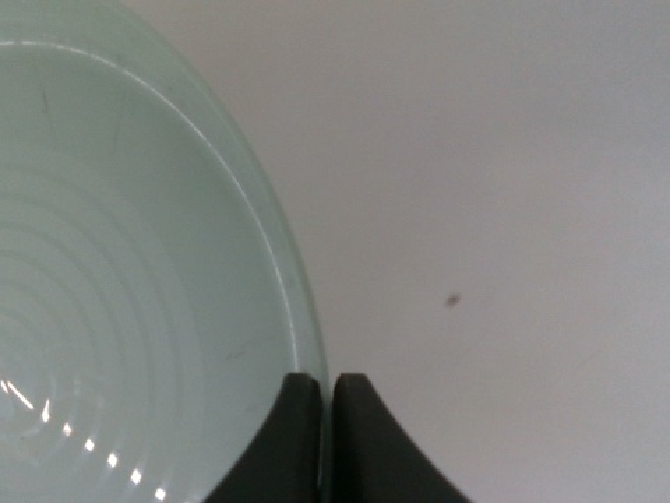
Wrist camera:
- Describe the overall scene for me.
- A pale green, glossy round dish with concentric rings fills the left side of the view, sitting on a plain light surface. Two dark gripper fingers come in from the bottom edge, with the dish's rim between them. There's a small dark speck on the surface to the right, and a row of bright reflections shows in the dish.
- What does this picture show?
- A close-up of a dark two-fingered gripper at the rim of a shiny pale green dish on a light surface.
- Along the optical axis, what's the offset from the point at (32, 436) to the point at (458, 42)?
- 2.8 centimetres
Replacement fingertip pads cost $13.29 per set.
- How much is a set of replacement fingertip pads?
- $13.29
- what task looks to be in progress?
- Gripping a dish by its rim
